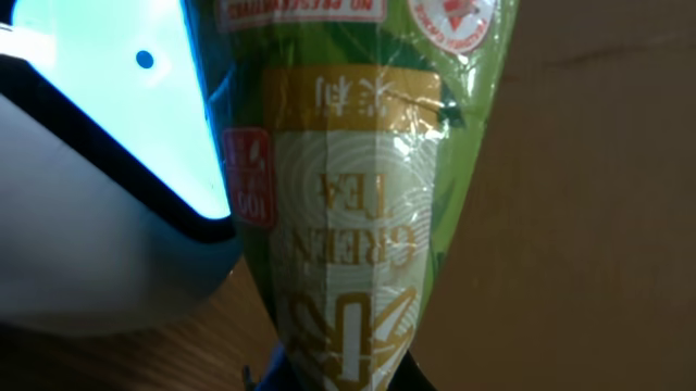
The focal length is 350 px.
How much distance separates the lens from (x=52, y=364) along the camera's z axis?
10.7 centimetres

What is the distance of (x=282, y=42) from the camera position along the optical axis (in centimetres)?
5.0

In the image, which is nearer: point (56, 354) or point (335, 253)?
point (335, 253)

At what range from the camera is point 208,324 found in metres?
0.165

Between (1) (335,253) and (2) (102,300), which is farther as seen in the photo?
(2) (102,300)

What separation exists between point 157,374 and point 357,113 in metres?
0.142

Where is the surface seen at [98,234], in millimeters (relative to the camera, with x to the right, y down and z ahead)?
(-48, 8, 69)

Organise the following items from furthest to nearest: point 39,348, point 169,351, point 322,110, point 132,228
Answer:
point 169,351
point 39,348
point 132,228
point 322,110

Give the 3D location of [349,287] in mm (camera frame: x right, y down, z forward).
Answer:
(1, 15, 55)

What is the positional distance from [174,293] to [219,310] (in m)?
0.094

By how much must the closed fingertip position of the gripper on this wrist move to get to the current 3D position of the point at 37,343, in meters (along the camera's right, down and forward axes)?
(-0.091, 0.010, 0.009)

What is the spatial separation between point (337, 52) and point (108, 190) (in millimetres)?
52

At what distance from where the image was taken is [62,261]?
0.218 ft

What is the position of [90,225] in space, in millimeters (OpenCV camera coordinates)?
(-49, 6, 67)

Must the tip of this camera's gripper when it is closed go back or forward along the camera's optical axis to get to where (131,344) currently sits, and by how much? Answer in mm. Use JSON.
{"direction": "forward", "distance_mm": 34}

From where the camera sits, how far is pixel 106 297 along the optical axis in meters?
0.076

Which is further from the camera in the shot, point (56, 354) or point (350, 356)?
point (56, 354)

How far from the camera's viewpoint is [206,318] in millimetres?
164

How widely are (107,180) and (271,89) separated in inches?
1.59

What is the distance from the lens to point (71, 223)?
65 mm

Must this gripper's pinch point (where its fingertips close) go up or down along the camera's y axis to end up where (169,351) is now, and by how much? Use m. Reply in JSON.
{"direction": "down", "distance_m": 0.030}

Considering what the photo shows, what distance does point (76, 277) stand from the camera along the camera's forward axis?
0.229ft

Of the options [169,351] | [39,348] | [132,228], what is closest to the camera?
[132,228]

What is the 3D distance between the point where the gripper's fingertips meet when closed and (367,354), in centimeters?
3.9

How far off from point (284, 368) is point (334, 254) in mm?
24

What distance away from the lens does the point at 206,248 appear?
8.7 centimetres
